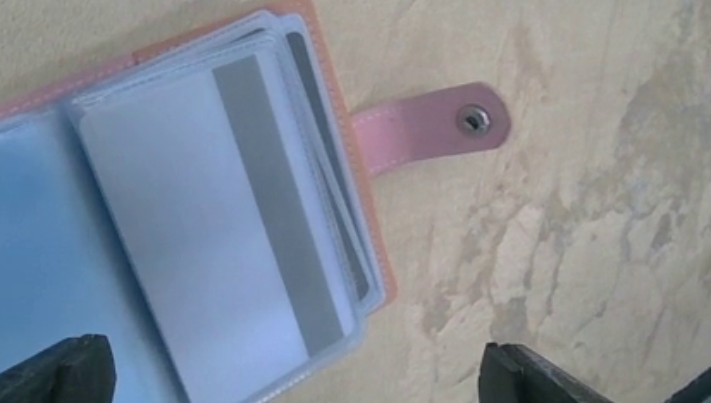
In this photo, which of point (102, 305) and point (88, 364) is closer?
point (88, 364)

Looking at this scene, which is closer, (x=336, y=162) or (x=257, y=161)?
(x=257, y=161)

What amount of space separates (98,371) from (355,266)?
99 millimetres

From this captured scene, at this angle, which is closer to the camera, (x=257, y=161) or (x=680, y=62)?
(x=257, y=161)

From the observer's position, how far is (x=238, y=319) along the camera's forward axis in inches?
7.69

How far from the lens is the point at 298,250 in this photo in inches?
8.04

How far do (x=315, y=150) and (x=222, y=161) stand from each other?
3.2cm

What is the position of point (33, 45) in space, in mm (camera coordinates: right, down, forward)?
(-76, -37, 173)

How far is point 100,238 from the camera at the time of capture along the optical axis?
0.174 metres

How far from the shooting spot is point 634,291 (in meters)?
0.368

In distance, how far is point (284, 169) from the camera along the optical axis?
19.8 centimetres

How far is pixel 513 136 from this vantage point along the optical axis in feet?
0.970

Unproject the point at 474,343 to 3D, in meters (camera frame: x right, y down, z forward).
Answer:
(0.046, 0.056, 0.290)

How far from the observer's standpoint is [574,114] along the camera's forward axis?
32.2 centimetres

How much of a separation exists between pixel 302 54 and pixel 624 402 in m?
0.266

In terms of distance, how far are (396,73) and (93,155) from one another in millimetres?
115

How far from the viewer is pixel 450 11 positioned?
266 millimetres
